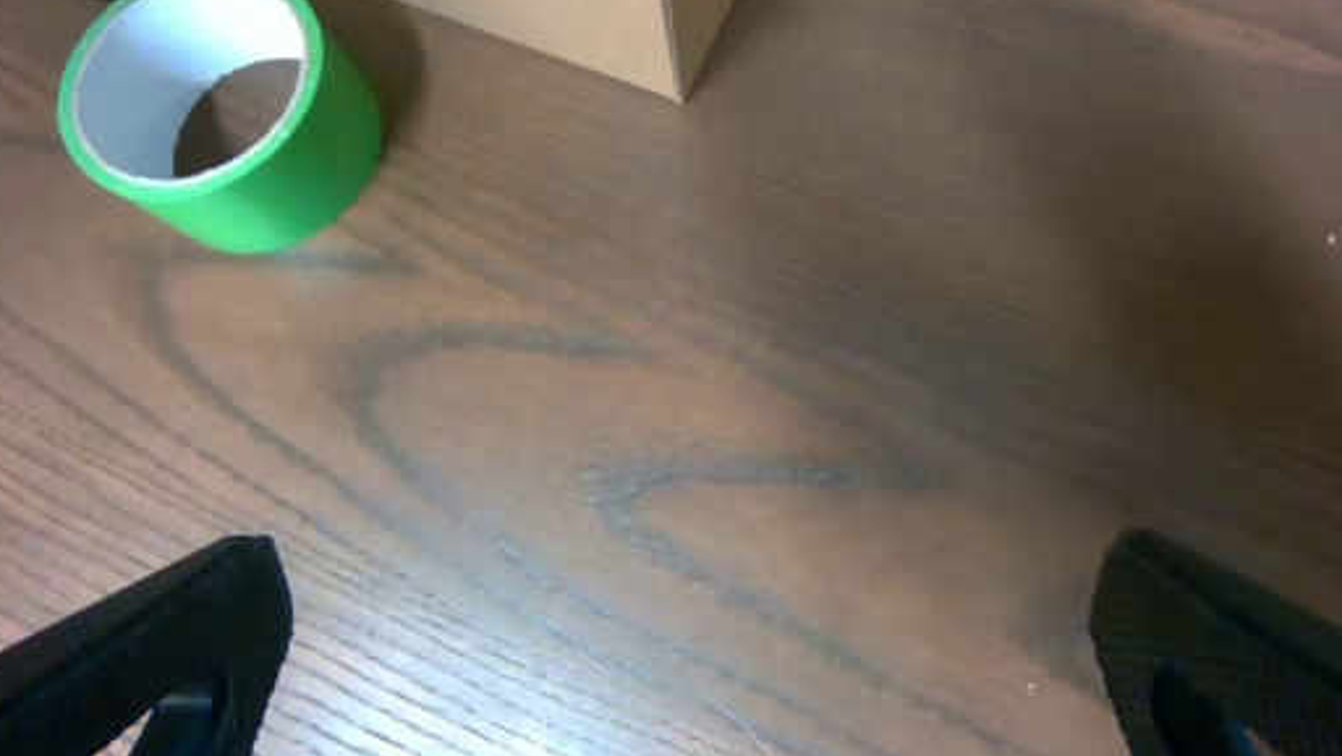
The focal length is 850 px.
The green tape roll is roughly 10.0 cm across.
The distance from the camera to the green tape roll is 30.4 cm.
